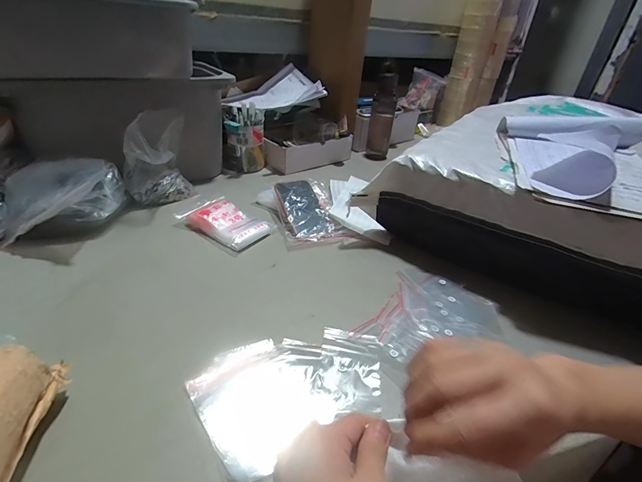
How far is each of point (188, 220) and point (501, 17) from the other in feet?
4.314

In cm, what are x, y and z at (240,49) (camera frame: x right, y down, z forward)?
(-21.6, -51.5, 86.4)

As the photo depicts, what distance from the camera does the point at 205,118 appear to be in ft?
2.249

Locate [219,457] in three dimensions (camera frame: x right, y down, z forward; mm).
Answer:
(-89, 188, 288)

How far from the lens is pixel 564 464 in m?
0.295

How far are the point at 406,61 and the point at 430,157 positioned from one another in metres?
0.811

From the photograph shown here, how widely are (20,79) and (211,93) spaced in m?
0.299

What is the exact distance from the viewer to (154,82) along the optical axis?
584 mm

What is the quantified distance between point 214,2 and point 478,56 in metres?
0.933

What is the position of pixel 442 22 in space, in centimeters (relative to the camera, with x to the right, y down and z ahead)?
(44.0, -79.3, 117.2)

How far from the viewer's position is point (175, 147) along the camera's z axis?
0.662 m

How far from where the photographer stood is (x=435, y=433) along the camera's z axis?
21.1 cm

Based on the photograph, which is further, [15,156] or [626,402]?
[15,156]

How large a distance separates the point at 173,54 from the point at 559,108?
94.4cm

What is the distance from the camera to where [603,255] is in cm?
41.1

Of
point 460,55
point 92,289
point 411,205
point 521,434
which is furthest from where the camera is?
point 460,55

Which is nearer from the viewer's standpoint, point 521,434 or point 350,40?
point 521,434

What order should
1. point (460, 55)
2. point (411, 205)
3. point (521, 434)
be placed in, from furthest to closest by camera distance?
point (460, 55) > point (411, 205) > point (521, 434)

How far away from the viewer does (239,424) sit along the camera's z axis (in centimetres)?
31.1

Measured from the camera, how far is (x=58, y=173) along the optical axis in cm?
50.8

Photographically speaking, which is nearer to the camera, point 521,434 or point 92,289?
point 521,434

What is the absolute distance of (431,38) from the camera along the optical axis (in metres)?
1.117

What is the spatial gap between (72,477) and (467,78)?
1.422 metres
